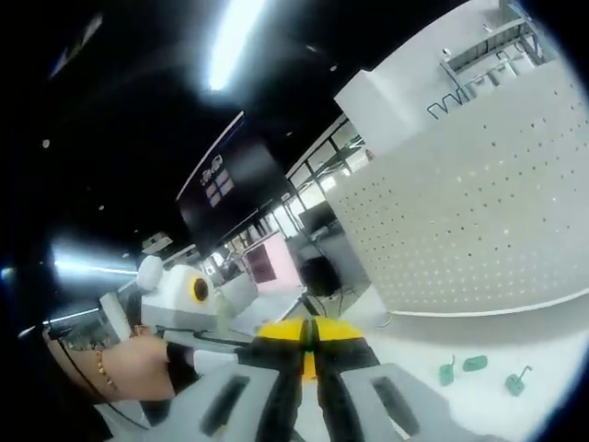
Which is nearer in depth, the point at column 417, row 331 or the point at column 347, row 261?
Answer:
the point at column 417, row 331
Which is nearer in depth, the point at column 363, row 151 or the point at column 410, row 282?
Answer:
the point at column 410, row 282
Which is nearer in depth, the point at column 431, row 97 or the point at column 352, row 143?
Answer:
the point at column 431, row 97
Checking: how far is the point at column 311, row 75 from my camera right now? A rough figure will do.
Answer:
2.1 m
